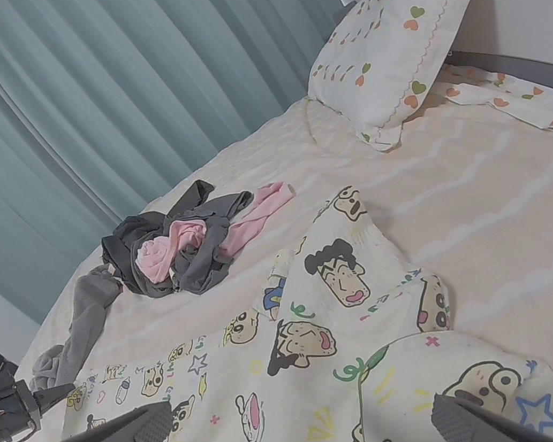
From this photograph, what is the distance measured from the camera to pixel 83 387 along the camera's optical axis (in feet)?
1.152

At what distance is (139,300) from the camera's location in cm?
49.0

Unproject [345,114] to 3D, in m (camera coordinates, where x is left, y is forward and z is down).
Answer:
(-0.136, 0.541, -0.217)

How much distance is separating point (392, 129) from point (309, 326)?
365mm

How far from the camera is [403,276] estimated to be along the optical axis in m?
0.195

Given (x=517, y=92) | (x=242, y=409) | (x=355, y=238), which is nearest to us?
(x=242, y=409)

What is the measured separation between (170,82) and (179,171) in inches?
18.51

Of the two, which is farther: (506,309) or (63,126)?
(63,126)

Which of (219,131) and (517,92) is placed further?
(219,131)

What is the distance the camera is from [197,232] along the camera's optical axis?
427mm

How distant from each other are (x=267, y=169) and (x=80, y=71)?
132.0cm

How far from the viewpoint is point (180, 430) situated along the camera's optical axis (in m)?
0.206

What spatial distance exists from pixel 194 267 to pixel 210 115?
1.173 meters

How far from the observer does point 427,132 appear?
14.28 inches

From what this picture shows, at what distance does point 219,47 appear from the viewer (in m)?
1.212

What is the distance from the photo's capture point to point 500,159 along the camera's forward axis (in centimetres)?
23.6

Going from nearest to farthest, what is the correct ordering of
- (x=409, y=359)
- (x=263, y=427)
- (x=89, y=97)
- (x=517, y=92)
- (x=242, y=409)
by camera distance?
(x=409, y=359), (x=263, y=427), (x=242, y=409), (x=517, y=92), (x=89, y=97)

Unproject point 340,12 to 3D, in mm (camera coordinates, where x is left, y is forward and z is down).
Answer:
(-259, 1058, -914)

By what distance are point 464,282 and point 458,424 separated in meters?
0.144

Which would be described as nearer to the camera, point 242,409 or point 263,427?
point 263,427

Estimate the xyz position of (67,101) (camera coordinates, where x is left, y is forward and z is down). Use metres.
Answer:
(1.106, 1.249, -0.671)

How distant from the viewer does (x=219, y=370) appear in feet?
0.761

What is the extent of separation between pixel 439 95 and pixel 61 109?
171.4cm
